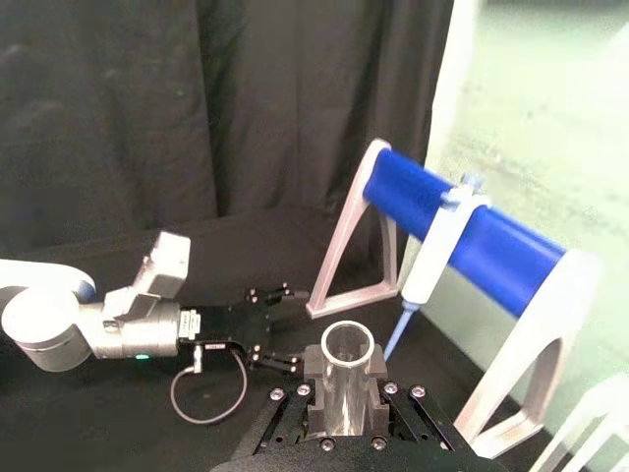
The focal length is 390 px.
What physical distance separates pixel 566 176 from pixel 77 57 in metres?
0.82

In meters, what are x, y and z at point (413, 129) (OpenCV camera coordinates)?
(0.220, -0.238, 0.854)

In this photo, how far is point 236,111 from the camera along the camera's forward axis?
2.450 ft

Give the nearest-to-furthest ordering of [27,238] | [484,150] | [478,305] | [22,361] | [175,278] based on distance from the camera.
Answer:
[175,278], [22,361], [27,238], [484,150], [478,305]

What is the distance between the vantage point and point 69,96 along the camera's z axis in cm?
61.0

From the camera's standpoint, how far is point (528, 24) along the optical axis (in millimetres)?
668

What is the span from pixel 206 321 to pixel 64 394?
21.0 centimetres

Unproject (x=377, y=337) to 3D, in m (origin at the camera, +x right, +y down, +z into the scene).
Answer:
(0.097, 0.152, 0.582)

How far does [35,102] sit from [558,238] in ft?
2.98

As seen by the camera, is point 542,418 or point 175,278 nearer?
point 175,278

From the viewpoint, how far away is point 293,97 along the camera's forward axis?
0.77 m

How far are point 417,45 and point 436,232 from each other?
1.793ft

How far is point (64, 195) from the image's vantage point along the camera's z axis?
0.69 metres

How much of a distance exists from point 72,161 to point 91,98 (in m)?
0.12

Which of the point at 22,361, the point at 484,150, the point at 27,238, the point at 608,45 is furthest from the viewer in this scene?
the point at 484,150

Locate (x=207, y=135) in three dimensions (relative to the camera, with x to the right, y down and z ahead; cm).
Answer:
(-19.9, -19.1, 72.7)

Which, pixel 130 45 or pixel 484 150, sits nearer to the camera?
pixel 130 45

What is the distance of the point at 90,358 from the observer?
50.4cm

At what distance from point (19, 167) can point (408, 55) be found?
73.2 centimetres

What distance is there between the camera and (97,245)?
0.73m

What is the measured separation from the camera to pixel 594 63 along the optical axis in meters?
0.60

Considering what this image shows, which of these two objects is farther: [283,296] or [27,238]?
[27,238]

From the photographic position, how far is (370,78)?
791 millimetres
